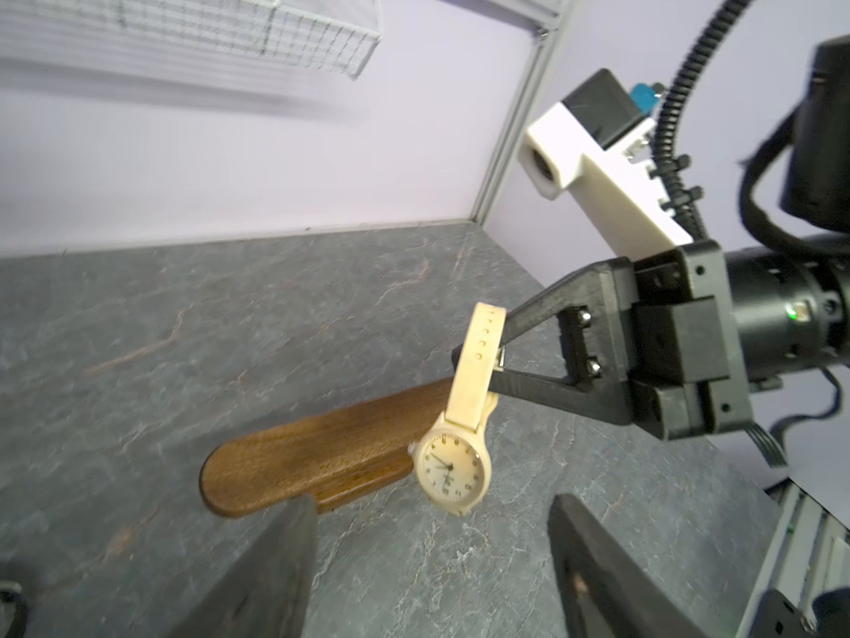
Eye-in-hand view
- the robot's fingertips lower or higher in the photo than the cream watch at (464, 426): lower
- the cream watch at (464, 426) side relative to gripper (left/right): right
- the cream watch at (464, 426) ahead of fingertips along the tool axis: 5.0 centimetres
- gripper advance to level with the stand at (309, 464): 13.1 centimetres
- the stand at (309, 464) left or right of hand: left
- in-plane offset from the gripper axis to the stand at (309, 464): left by 8.8 centimetres, down by 12.8 centimetres
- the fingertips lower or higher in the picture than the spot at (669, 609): higher
